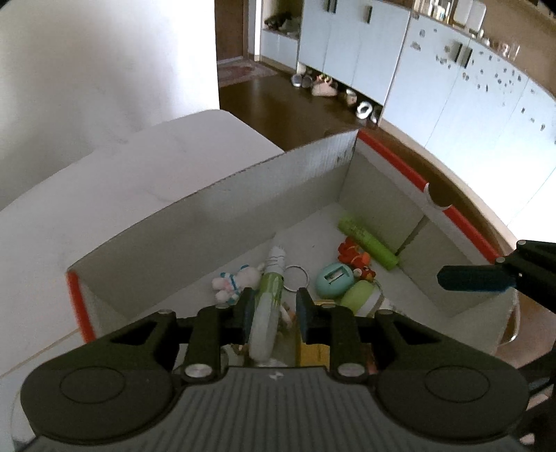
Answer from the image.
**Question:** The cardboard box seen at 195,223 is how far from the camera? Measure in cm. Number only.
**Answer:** 17.5

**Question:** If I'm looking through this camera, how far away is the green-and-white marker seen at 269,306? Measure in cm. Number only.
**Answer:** 19.4

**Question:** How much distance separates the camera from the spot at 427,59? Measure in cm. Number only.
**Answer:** 114.9

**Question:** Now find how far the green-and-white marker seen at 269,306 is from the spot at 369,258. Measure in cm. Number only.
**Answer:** 11.1

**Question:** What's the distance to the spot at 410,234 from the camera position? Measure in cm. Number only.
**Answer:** 21.1

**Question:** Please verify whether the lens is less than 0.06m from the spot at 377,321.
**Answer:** Nope

